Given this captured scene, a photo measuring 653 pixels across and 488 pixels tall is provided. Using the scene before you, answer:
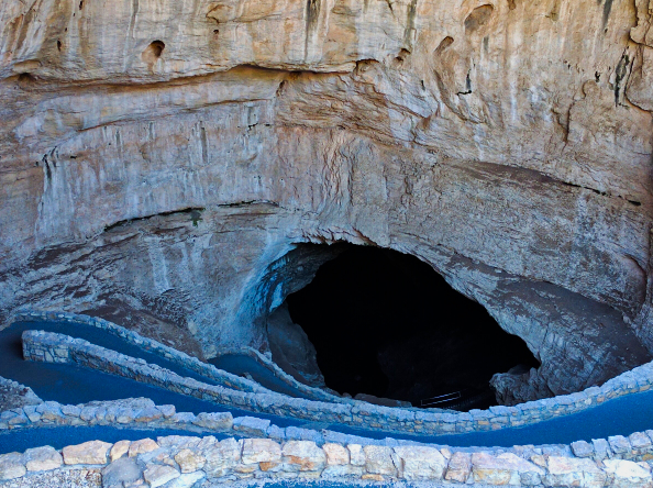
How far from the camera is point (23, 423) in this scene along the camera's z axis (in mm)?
8338

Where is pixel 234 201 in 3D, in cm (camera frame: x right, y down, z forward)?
(-198, -91, 1716)

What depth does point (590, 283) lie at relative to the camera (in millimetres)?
14697

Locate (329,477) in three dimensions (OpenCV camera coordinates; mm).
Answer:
(24, 2061, 6959)

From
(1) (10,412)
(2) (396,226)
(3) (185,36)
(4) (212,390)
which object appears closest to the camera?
(1) (10,412)

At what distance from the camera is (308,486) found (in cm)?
687

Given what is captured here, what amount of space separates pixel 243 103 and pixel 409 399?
24.6ft

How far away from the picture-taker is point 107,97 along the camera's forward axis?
46.6 ft

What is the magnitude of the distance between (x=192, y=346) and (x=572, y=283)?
742 cm

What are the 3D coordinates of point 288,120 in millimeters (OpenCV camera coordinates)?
(-795, -2591, 16655)

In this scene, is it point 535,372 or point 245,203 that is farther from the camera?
point 245,203

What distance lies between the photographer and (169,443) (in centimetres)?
709

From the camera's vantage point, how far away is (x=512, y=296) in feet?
50.0

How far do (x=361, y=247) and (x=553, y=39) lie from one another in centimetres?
798

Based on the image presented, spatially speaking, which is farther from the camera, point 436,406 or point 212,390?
point 436,406

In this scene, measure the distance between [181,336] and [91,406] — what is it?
6.73 m

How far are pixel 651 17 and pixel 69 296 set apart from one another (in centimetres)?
1144

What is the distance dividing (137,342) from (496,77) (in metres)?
7.90

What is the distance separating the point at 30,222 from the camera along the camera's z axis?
1463cm

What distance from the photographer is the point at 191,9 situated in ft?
41.8

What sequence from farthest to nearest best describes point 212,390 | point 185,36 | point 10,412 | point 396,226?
point 396,226, point 185,36, point 212,390, point 10,412

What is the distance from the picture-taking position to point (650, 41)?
12806 mm

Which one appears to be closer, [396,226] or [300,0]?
[300,0]
